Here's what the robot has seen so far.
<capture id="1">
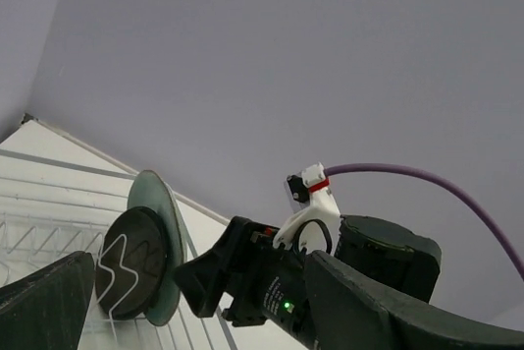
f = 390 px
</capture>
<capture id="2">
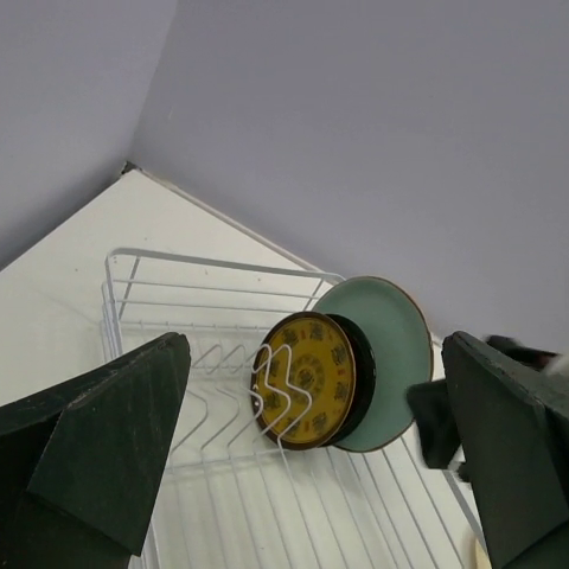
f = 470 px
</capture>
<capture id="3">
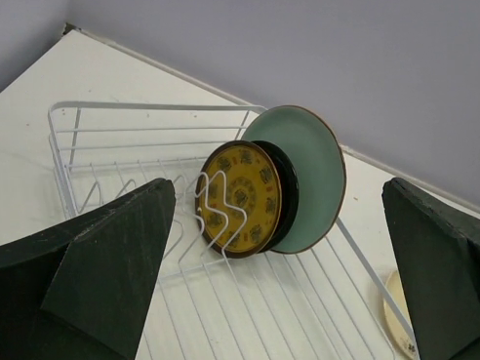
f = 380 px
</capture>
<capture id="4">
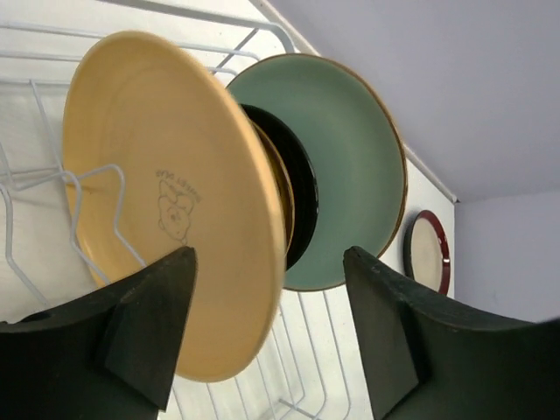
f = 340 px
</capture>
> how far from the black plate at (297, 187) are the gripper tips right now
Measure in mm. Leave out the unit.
112
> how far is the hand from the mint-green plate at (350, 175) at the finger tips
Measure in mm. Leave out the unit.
130
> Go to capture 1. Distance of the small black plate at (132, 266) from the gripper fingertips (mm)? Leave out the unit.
346
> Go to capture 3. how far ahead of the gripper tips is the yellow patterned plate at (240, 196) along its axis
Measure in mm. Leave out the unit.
174
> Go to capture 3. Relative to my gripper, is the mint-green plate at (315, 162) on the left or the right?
right
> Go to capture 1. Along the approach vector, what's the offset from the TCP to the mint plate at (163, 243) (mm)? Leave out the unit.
175
